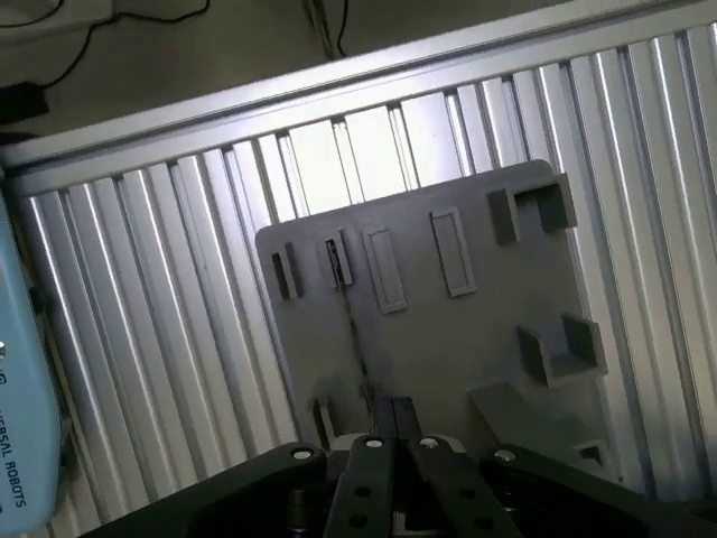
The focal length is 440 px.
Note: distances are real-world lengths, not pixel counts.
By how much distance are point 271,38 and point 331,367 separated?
1.096 meters

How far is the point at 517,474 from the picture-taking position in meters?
0.094

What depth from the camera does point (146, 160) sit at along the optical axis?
0.306m

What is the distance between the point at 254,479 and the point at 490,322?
242 millimetres

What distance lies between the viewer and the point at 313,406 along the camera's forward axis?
30.8 centimetres

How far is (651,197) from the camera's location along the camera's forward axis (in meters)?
0.309

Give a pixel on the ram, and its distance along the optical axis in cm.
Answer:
(355,336), 30.5 cm

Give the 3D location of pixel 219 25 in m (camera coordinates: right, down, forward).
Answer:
(-0.364, -0.654, 1.147)

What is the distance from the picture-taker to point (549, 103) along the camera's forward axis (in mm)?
302

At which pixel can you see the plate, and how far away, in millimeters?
[471,302], 302 millimeters

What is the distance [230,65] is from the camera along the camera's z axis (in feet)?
3.773

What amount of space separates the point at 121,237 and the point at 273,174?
0.118m

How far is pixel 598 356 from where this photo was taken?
0.268 metres

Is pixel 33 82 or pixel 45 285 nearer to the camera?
pixel 45 285

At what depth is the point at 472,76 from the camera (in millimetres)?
301

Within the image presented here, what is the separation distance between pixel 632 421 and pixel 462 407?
0.418 feet

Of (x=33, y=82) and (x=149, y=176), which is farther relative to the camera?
(x=33, y=82)

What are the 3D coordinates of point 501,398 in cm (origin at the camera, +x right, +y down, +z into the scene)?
(9.1, 7.9, 27.9)
